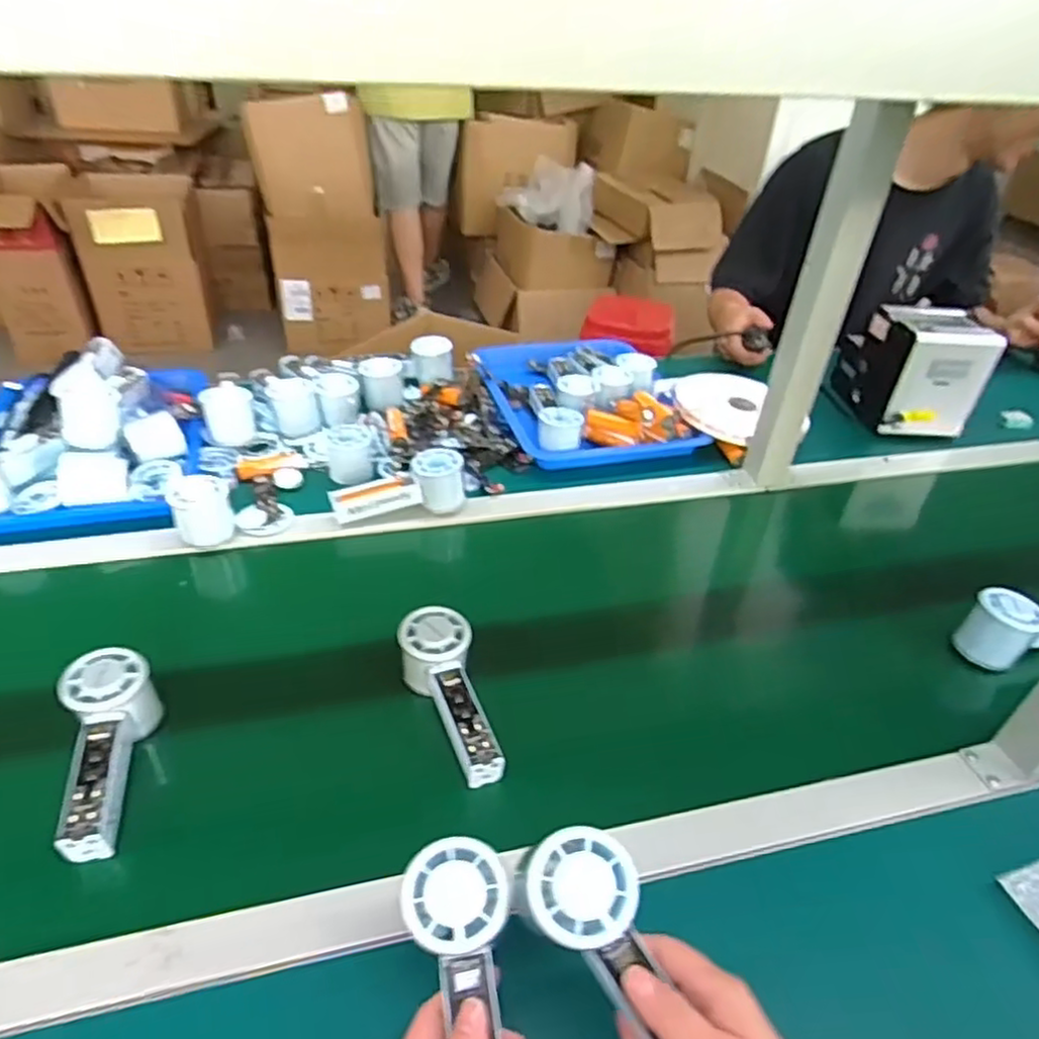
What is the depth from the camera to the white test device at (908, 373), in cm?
100.4
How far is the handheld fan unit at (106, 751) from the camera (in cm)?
51.6
